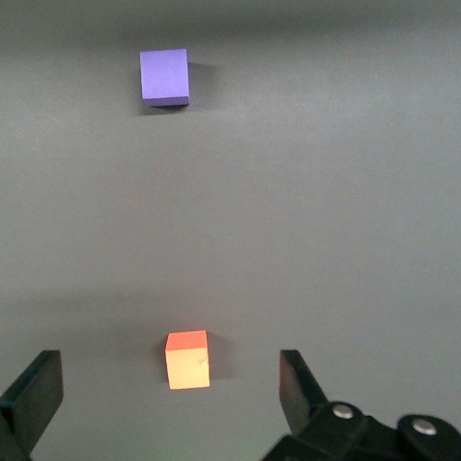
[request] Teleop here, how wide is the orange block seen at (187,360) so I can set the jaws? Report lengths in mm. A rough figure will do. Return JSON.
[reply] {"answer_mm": 64}
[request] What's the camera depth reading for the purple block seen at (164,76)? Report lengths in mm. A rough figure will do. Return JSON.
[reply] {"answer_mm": 484}
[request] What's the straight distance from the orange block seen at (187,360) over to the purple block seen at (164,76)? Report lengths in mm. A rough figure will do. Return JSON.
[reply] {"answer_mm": 401}
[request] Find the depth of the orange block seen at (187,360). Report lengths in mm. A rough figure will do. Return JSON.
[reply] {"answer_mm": 550}
